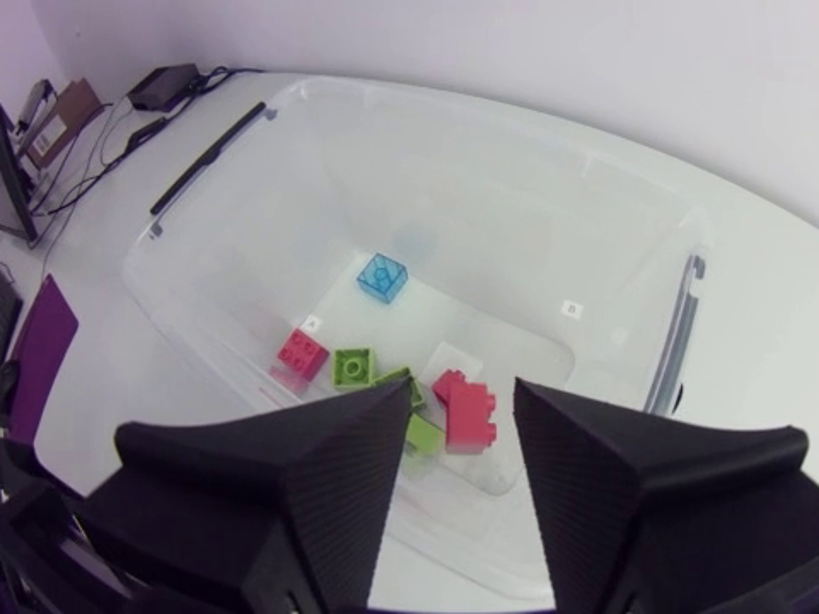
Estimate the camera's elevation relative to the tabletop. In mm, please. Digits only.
303

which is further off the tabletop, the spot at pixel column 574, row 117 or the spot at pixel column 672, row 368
spot at pixel column 672, row 368

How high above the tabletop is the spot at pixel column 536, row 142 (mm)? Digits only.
174

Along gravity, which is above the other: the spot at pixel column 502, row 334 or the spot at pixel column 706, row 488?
spot at pixel column 706, row 488

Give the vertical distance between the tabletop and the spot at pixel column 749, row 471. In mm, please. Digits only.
259

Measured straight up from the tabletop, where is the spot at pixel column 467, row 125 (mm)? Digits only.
171

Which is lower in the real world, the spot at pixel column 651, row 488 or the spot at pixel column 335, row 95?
spot at pixel column 335, row 95

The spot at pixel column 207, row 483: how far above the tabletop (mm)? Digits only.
262

